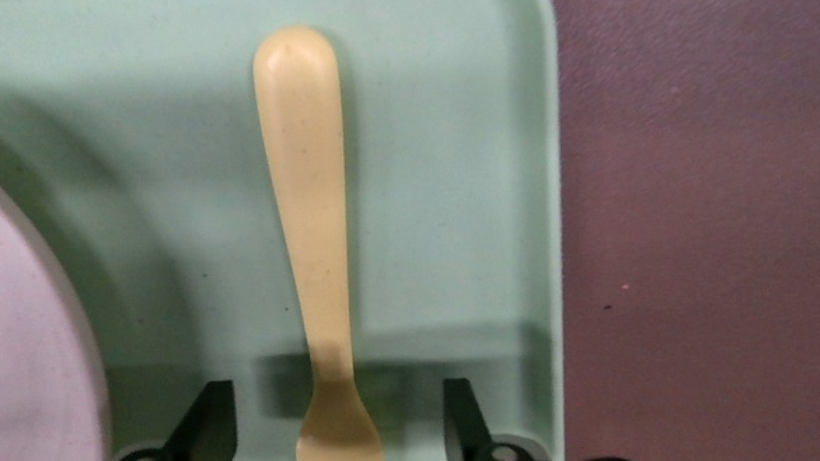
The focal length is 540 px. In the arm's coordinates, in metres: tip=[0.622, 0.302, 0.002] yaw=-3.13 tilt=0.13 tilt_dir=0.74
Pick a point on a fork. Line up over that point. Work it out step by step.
Fork: pixel (317, 289)
Spot straight below the gripper: (339, 404)
Error right in the picture ≈ -0.004 m
Error up in the picture ≈ 0.040 m
Picture right, in the arm's axes = (cos(yaw), sin(yaw)) = (cos(-3.13), sin(-3.13)) = (-1.000, -0.012)
Picture up, in the arm's axes = (-sin(yaw), cos(yaw)) = (0.012, -1.000)
Move = error right × picture right + error up × picture up = -0.004 × (-1.000, -0.012) + 0.040 × (0.012, -1.000) = (0.004, -0.040) m
New position = tip + move = (0.622, 0.302) + (0.004, -0.040) = (0.626, 0.262) m
Length of the move = √(0.004² + (-0.040)²) = 0.040 m
Already lined up (within 0.02 m)? 0.040 ≥ 0.02, so no
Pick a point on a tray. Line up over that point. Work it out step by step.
Tray: pixel (484, 79)
Spot straight below the gripper: (339, 404)
Error right in the picture ≈ 0.041 m
Error up in the picture ≈ 0.095 m
Picture right, in the arm's axes = (cos(yaw), sin(yaw)) = (cos(-3.13), sin(-3.13)) = (-1.000, -0.012)
Picture up, in the arm's axes = (-sin(yaw), cos(yaw)) = (0.012, -1.000)
Move = error right × picture right + error up × picture up = 0.041 × (-1.000, -0.012) + 0.095 × (0.012, -1.000) = (-0.040, -0.095) m
New position = tip + move = (0.622, 0.302) + (-0.040, -0.095) = (0.582, 0.207) m
Length of the move = √((-0.040)² + (-0.095)²) = 0.103 m
Already lined up (within 0.02 m)? 0.103 ≥ 0.02, so no
